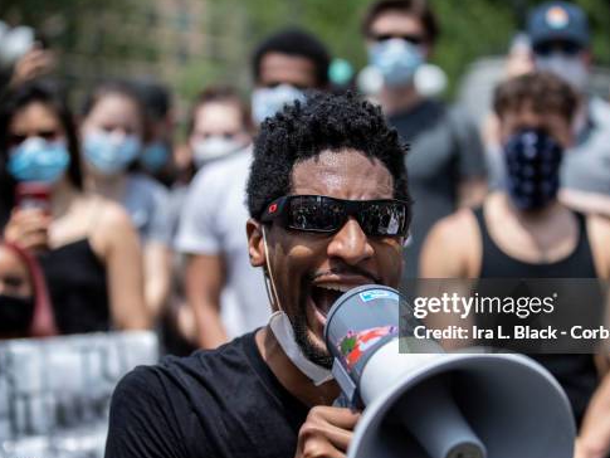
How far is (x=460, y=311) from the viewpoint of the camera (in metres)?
2.42

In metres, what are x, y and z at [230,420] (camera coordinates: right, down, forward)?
(-0.16, 0.41, 2.37)

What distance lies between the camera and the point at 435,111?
5.48m

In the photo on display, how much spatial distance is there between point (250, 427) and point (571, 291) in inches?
33.2

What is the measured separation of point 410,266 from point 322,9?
3994cm

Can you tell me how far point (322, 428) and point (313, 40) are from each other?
360cm

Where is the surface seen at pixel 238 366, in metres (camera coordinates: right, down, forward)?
(-0.15, 0.31, 2.48)

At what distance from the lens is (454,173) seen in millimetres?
5349

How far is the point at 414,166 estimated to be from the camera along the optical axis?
5.18 m

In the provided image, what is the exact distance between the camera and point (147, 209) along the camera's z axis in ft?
20.6

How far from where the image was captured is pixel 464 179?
17.6ft

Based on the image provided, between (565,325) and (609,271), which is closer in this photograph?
(565,325)

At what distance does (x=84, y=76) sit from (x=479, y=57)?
45.6ft

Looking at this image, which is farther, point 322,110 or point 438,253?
point 438,253

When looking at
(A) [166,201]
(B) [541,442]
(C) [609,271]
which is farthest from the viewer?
(A) [166,201]

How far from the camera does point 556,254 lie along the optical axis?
4.02 metres

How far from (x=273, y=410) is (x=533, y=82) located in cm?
237

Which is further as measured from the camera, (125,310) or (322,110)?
(125,310)

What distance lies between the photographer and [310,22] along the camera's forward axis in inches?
1774

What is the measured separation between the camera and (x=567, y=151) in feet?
16.7

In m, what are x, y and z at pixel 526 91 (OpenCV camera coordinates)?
(0.86, -0.53, 4.33)

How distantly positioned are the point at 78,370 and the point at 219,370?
1884 millimetres

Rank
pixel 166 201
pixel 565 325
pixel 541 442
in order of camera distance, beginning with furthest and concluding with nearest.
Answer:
pixel 166 201 → pixel 565 325 → pixel 541 442
